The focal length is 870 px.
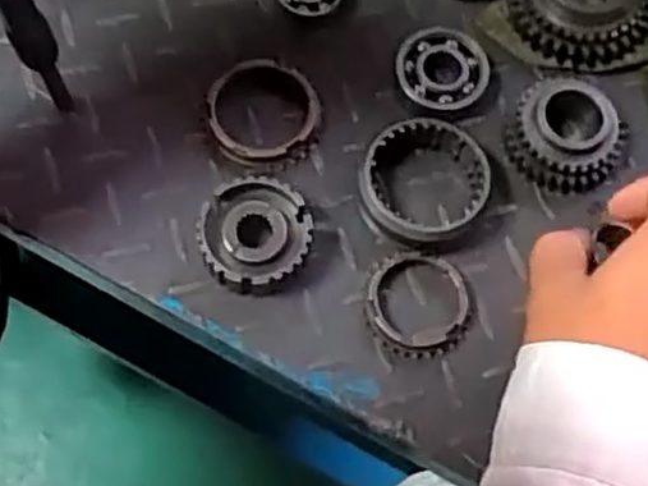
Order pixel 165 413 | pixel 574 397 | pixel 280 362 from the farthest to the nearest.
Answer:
pixel 165 413
pixel 280 362
pixel 574 397

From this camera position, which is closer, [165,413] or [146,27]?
[146,27]

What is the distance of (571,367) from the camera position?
12.83 inches

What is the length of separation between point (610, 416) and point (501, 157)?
0.207 meters

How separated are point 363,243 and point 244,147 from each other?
8.2 cm

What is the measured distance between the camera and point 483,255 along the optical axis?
1.504 ft

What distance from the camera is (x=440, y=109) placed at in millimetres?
477

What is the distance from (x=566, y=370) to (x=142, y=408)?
87.0 centimetres

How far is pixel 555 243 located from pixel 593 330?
5.7cm

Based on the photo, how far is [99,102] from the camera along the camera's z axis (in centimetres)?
48.7

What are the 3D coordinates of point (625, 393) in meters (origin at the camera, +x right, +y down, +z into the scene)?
(0.108, 0.054, 0.312)

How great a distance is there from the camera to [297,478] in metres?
1.050

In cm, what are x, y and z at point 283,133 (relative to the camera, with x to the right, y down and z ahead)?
(-2.2, -6.0, 47.7)

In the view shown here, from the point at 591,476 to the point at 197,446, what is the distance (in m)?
0.849

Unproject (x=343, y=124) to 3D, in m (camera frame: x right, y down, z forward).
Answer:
(0.011, -0.065, 0.485)

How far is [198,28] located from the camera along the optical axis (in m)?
0.508

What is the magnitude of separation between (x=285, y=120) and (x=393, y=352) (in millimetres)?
141

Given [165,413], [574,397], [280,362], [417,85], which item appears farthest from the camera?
[165,413]

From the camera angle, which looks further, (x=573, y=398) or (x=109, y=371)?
(x=109, y=371)

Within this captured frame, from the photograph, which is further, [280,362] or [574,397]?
[280,362]

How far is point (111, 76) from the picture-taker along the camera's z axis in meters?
0.493

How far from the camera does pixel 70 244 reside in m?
0.457

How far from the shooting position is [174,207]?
0.466m
